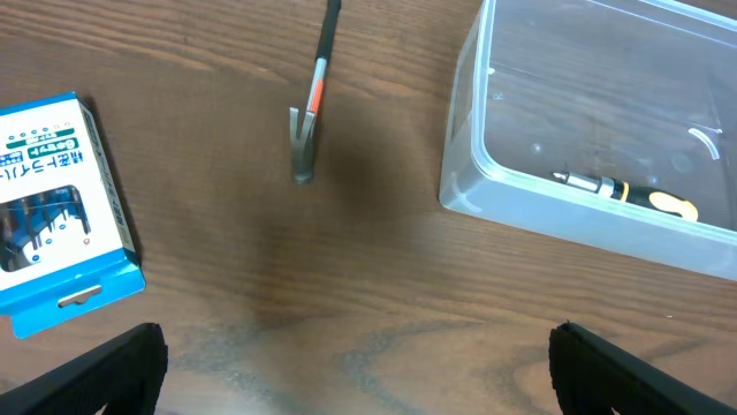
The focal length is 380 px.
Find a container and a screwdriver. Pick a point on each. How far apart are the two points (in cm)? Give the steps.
Container: at (594, 87), depth ~ 37.1 cm
Screwdriver: at (646, 196), depth ~ 31.2 cm
Difference across the image ~ 11.2 cm
Depth difference = 37.1 - 31.2 = 5.9 cm
Total distance = sqrt(difference across the image**2 + depth difference**2) = sqrt(11.2**2 + 5.9**2) = 12.7 cm
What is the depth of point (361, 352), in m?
0.258
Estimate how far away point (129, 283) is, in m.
0.243
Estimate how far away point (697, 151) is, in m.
0.367
